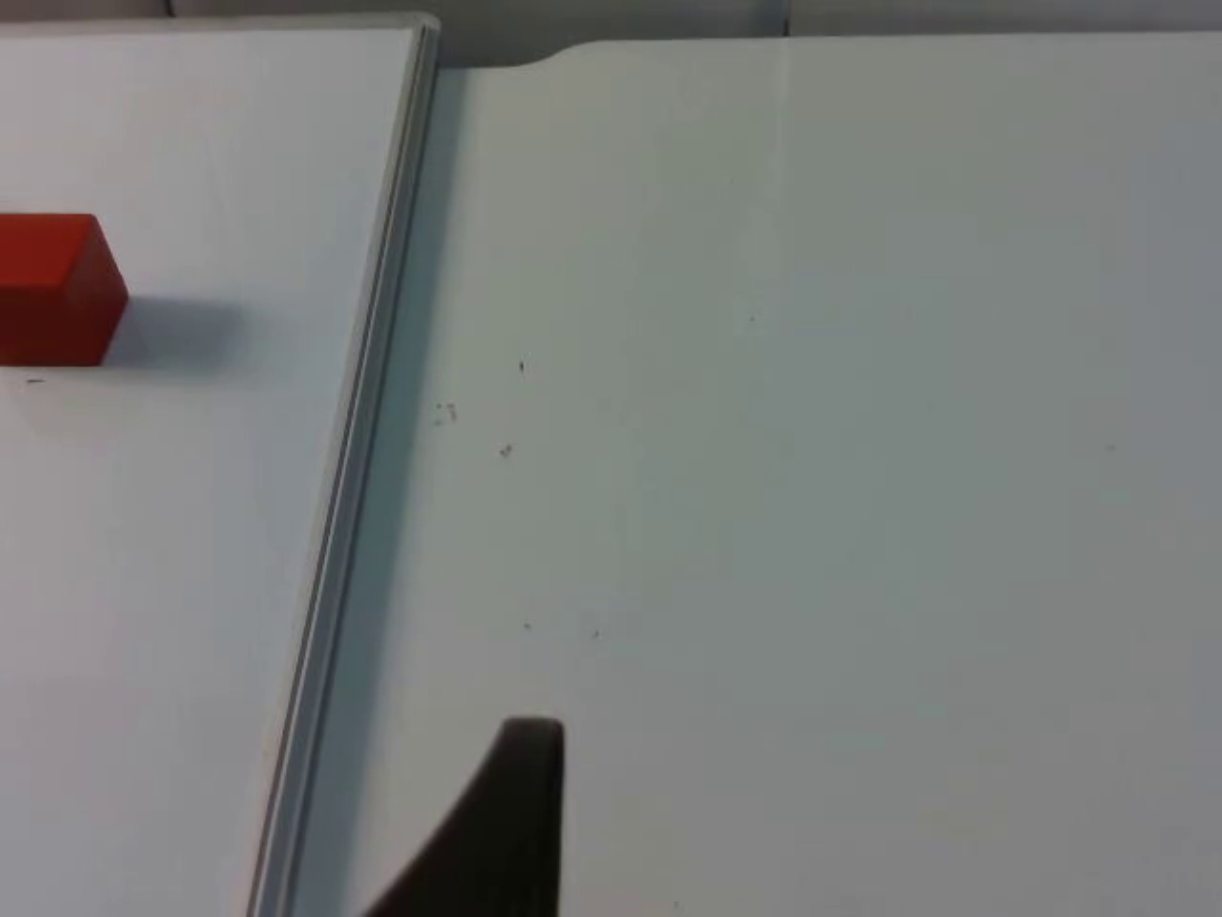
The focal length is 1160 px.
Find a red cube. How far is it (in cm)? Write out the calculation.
Location: (54, 289)
Edges: (63, 214), (63, 365)
Apparent size = 365 - 214 = 151 px
Physical size ≈ 6.7 cm
Distance from the camera = focal length * physical size / apparent size = 1160 * 6.7 / 151 = 51.5 cm
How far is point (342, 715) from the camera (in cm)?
43.3
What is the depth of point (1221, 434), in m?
0.506
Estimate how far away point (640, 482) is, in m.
0.501
